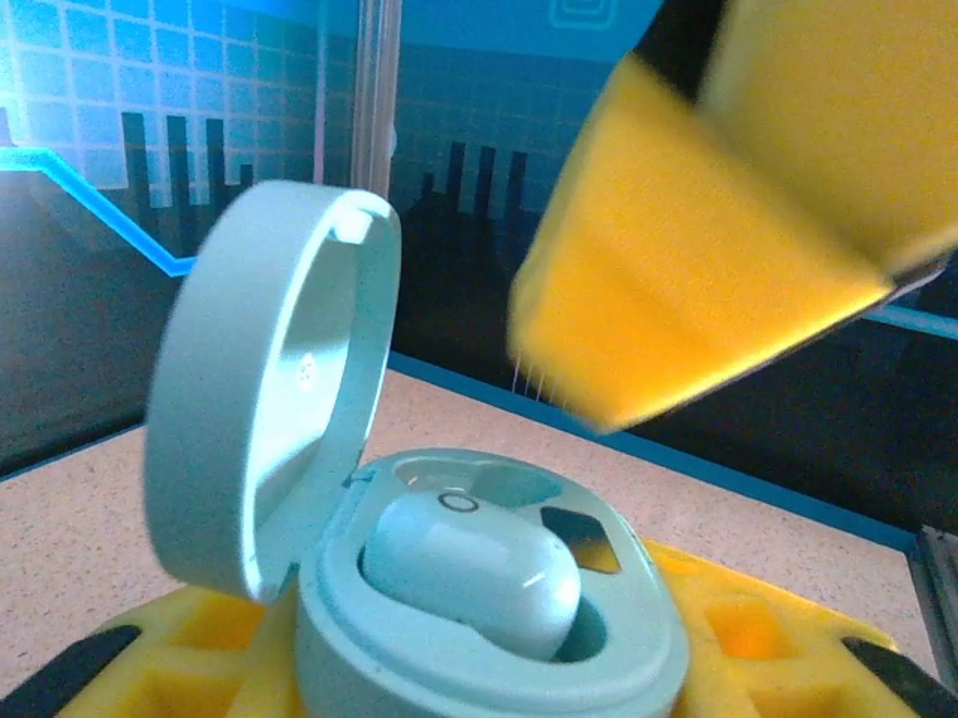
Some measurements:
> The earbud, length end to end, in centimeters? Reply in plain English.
It's about 2.1 cm long.
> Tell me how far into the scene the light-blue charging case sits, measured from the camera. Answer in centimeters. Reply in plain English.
It's roughly 4.2 cm from the lens.
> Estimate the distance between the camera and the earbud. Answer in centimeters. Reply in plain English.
It's roughly 5.3 cm from the lens.
